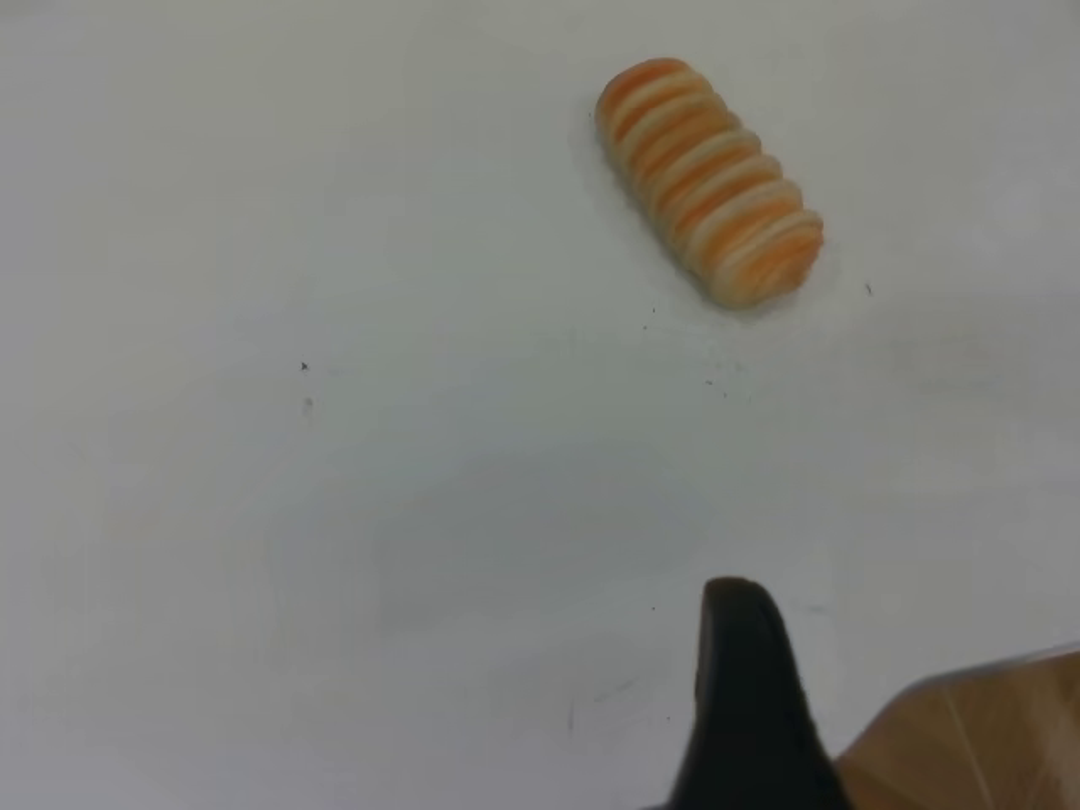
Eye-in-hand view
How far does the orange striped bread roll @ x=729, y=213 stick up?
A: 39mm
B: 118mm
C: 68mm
A

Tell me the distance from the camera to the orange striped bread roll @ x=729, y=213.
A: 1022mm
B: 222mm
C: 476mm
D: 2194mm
C

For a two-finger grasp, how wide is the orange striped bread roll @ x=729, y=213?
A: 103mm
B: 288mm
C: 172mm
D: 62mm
D

